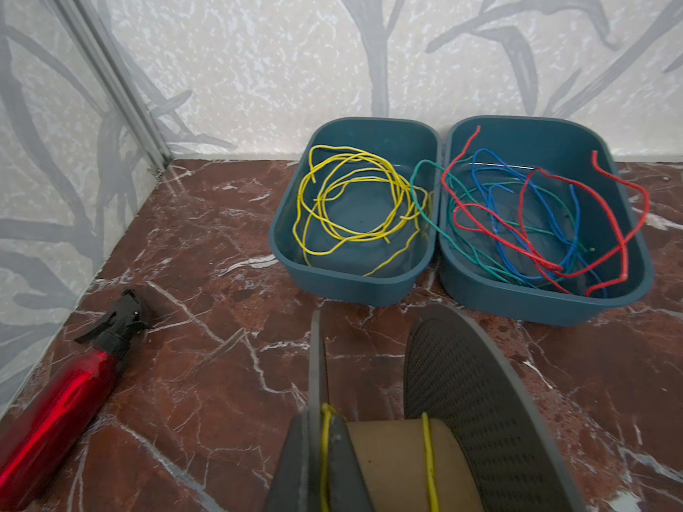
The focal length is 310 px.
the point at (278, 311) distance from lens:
33.5cm
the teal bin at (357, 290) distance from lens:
29.5cm
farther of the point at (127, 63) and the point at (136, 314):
the point at (127, 63)
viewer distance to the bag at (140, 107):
bag not found
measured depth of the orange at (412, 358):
no orange in this image
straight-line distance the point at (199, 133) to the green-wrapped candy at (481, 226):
not in frame
